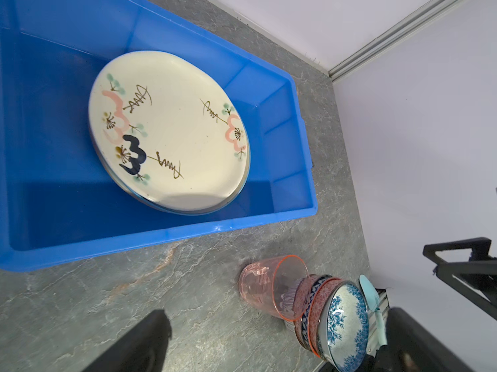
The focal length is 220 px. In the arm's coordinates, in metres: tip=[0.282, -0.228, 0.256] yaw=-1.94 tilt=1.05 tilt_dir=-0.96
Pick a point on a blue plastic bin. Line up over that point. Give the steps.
Blue plastic bin: pixel (35, 48)
Spot straight below the gripper: (122, 297)
Error right in the picture: about -0.129 m
Error up in the picture: about 0.235 m
Picture right, in the arm's axes = (cos(yaw), sin(yaw)) = (cos(-1.94), sin(-1.94)) = (-0.361, -0.933)
Picture up, in the arm's axes = (-sin(yaw), cos(yaw)) = (0.933, -0.361)
Move = error right * picture right + error up * picture up = -0.129 * (-0.361, -0.933) + 0.235 * (0.933, -0.361) = (0.266, 0.036) m
New position = tip + move = (0.282, -0.228) + (0.266, 0.036) = (0.548, -0.192) m
Length of the move = sqrt(0.266^2 + 0.036^2) = 0.268 m
Already lined up (within 0.02 m)? 0.268 >= 0.02, so no
